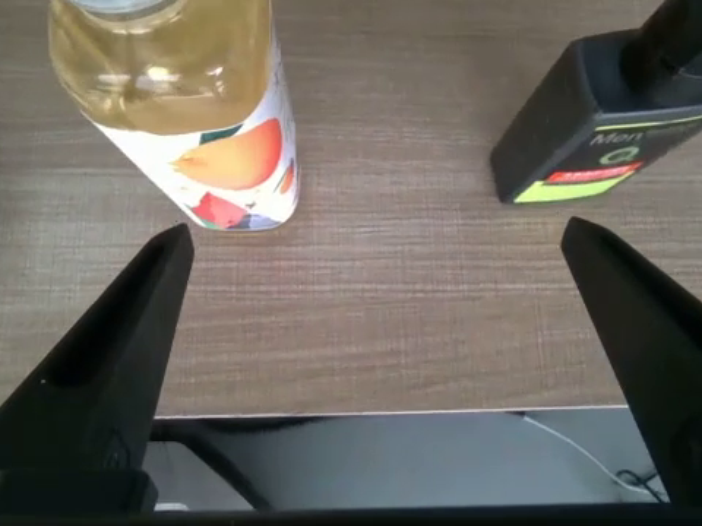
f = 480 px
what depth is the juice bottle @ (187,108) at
Close to 13.3 cm.
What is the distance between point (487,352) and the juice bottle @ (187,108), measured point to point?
It's about 19.1 cm.
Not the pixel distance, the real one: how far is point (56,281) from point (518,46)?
About 30.7 cm apart.
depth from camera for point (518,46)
It's about 30.1 cm away.
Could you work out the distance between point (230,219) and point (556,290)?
Roughly 17.8 cm.
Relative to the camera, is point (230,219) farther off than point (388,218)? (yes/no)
No
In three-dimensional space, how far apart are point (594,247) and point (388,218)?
16.6 cm
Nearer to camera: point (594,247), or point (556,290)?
That's point (594,247).
